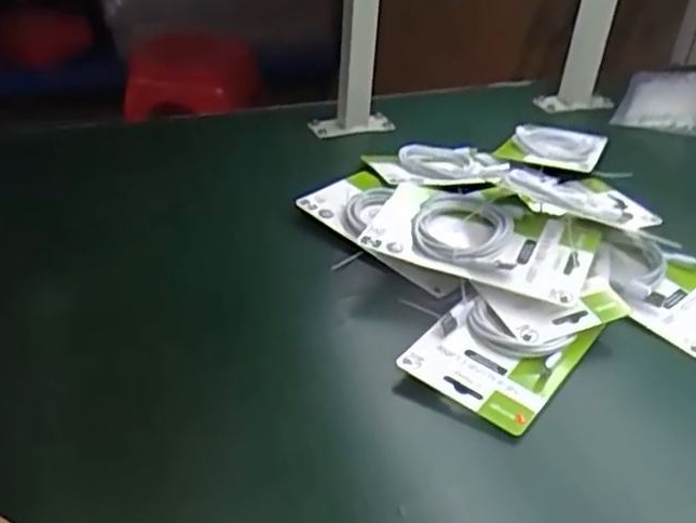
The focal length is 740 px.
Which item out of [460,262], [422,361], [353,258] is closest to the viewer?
[422,361]

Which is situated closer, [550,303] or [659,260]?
[550,303]

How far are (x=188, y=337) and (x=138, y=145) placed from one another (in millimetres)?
357

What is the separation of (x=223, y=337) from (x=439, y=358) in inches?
7.19

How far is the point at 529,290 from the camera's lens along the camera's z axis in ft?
1.874

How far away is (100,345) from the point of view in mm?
598

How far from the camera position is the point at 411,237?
2.024ft

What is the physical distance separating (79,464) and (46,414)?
59mm

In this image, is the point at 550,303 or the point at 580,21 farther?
the point at 580,21

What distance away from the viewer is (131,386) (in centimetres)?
62.0

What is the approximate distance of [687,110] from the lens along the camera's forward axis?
93.8 centimetres

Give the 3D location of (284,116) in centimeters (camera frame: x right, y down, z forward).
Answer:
(-7.9, -17.8, 92.0)

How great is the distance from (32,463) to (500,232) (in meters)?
0.460

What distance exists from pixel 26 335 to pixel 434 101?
61.8cm

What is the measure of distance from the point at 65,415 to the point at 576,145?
0.597 m

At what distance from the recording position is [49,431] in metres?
0.639

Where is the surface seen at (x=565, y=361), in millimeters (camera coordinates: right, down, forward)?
(161, 74, 553)

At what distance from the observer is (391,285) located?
0.659 metres

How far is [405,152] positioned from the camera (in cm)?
79.9

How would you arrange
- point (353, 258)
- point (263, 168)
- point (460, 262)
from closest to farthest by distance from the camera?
point (460, 262) → point (353, 258) → point (263, 168)

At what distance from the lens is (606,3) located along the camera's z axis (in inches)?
34.47

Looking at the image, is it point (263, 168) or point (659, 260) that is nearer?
point (659, 260)

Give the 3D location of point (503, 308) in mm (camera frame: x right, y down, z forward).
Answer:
(120, 37, 578)
